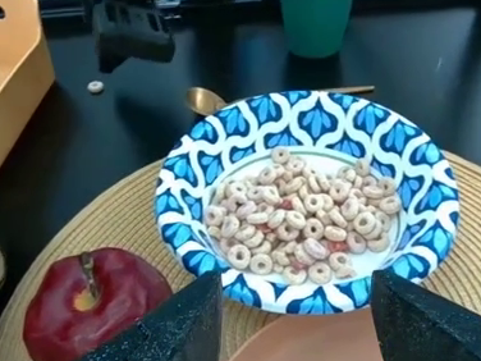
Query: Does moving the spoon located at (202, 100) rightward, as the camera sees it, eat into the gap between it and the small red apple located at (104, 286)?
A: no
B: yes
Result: A
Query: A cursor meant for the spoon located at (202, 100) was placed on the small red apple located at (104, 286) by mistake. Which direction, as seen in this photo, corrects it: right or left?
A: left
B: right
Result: B
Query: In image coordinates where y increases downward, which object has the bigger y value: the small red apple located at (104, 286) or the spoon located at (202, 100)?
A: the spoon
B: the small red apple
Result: B
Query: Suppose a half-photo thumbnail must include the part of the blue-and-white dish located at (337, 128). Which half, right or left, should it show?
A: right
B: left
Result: A
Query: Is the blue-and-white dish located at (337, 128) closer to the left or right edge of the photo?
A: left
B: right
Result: B
